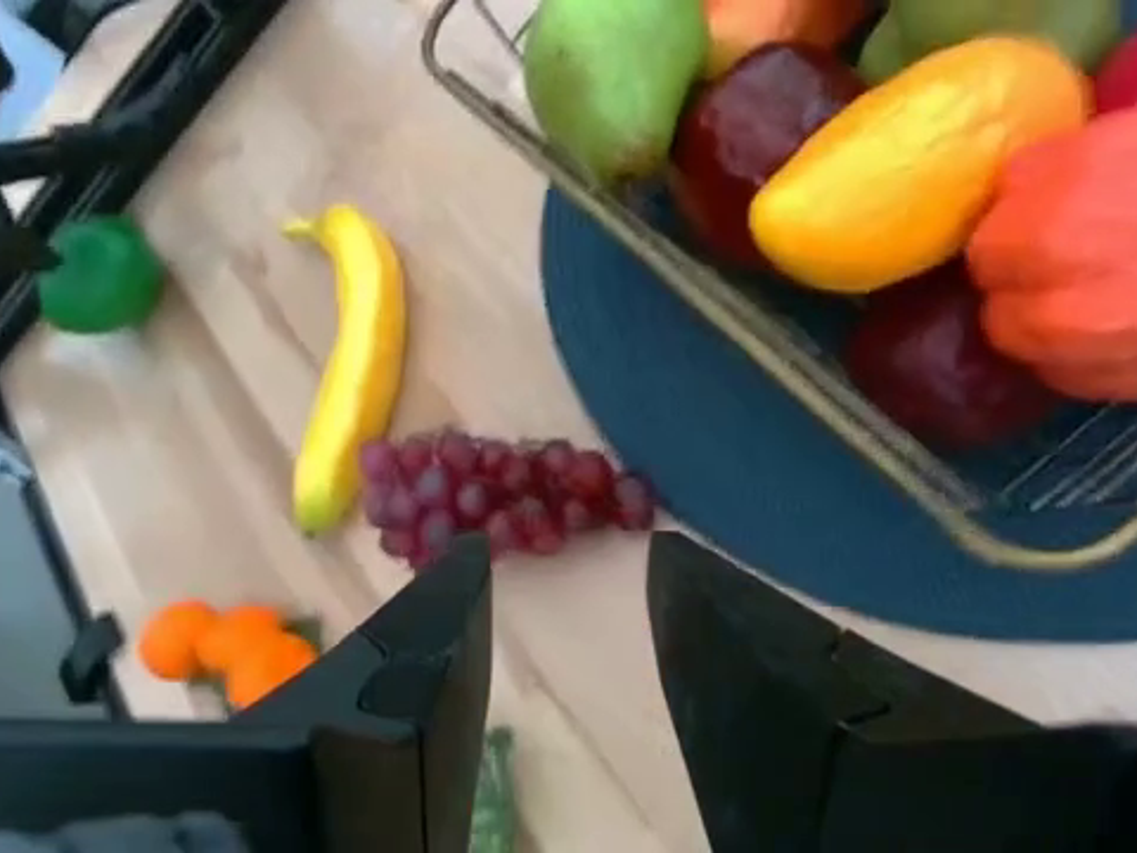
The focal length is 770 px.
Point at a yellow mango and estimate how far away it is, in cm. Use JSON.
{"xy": [906, 167], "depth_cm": 21.7}
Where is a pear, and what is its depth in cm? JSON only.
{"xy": [609, 74], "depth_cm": 27.8}
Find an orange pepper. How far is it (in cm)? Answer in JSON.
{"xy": [1119, 238], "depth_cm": 18.2}
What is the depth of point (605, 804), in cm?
32.4
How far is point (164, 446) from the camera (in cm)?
49.8
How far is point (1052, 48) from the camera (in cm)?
23.0
